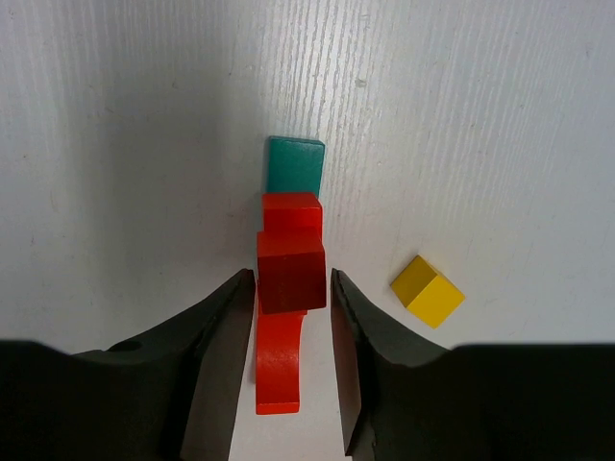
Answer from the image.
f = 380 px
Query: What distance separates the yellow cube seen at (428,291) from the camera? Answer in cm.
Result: 19.8 cm.
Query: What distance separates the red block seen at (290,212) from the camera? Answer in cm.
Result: 15.7 cm.
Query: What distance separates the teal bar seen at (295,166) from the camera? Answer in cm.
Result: 17.6 cm.
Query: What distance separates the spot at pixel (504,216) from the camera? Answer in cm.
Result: 21.5 cm.
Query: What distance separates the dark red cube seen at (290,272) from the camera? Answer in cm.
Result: 13.9 cm.
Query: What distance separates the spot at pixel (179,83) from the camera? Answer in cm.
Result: 16.6 cm.
